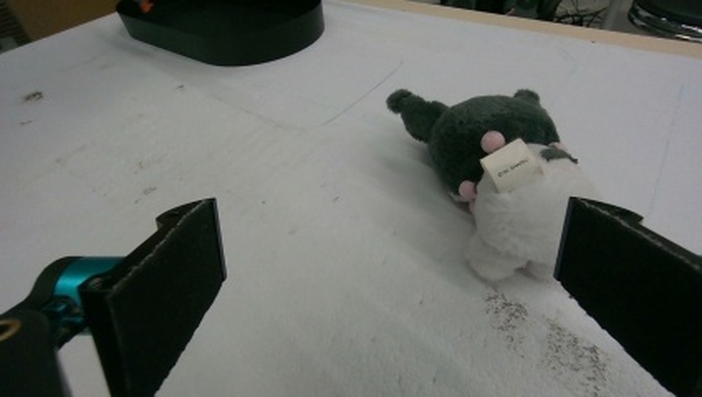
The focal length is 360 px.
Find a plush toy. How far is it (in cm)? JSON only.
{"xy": [520, 215], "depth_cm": 13.8}
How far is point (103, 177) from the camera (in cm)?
25.3
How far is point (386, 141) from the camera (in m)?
0.247
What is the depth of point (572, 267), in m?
0.089
